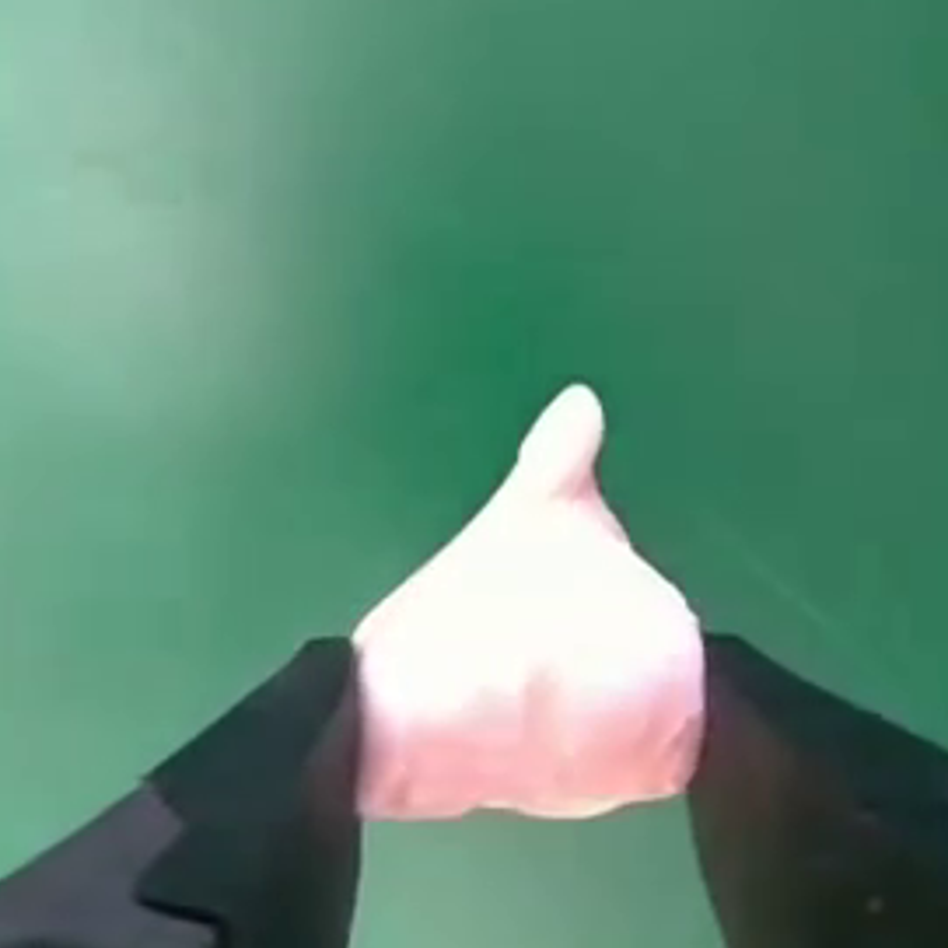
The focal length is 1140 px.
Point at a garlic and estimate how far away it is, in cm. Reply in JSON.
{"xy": [533, 638], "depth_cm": 9.7}
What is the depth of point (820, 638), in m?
0.153
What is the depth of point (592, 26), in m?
0.134
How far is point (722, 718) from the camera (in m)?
0.093
